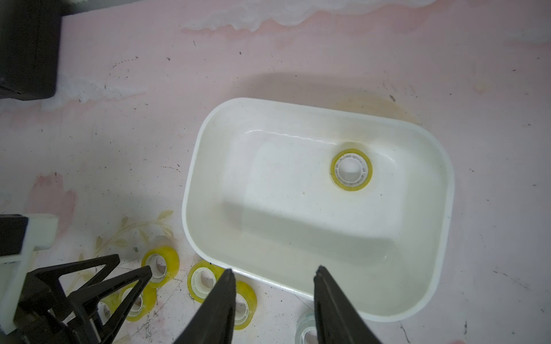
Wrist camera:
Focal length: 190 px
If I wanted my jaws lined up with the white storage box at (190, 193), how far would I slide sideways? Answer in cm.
Left by 9.7 cm.

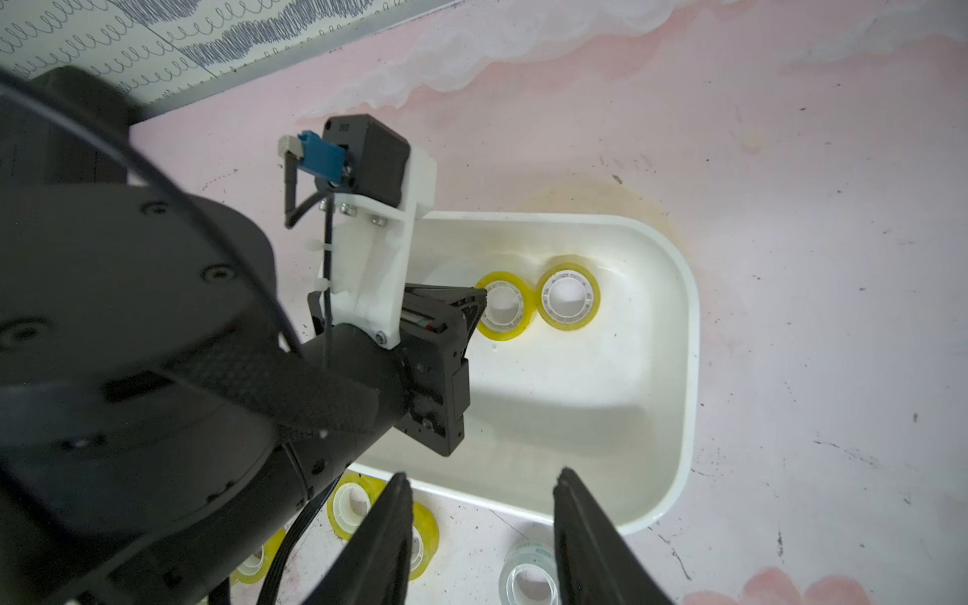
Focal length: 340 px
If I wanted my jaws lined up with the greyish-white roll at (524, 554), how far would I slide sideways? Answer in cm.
Right by 3.2 cm.

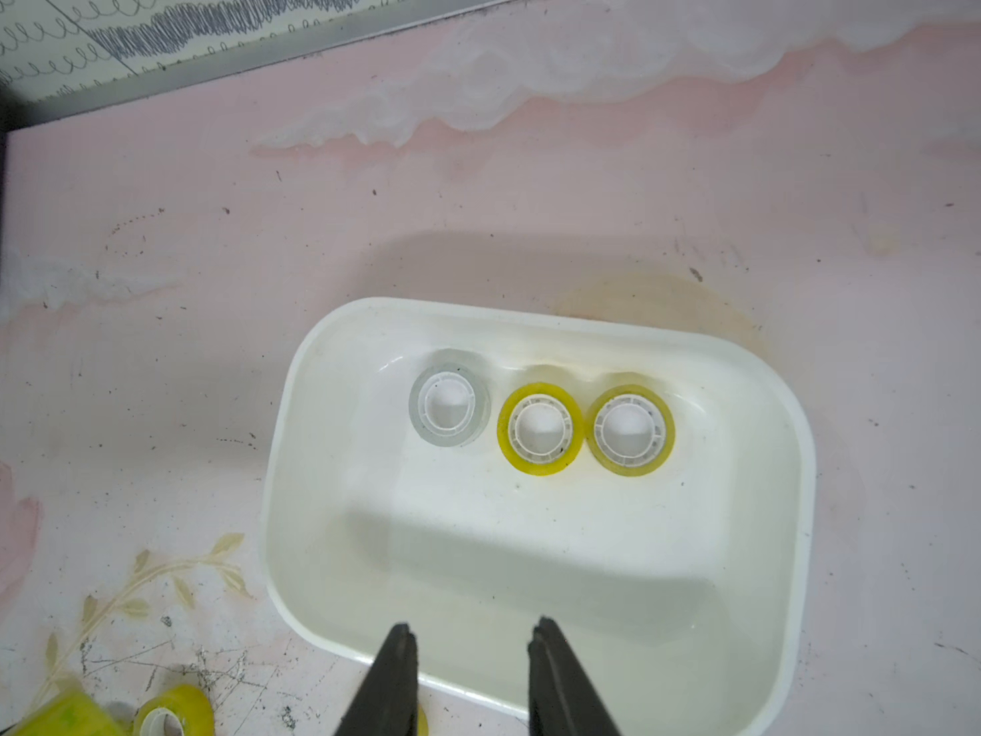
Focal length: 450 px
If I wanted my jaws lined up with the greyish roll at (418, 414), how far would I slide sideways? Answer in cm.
Left by 3.3 cm.

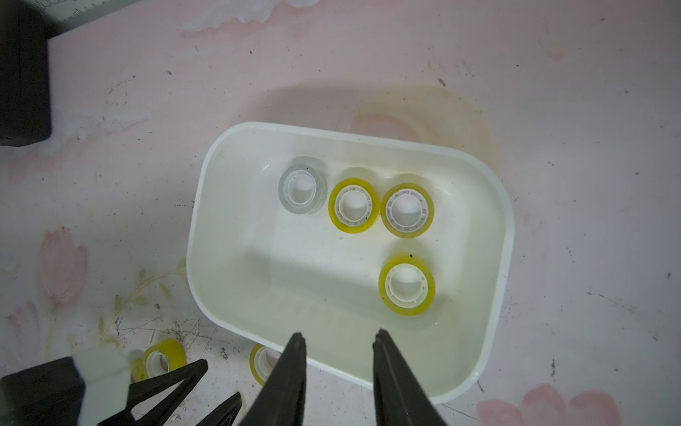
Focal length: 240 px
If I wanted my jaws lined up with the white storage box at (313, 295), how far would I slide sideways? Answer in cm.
Left by 2.6 cm.

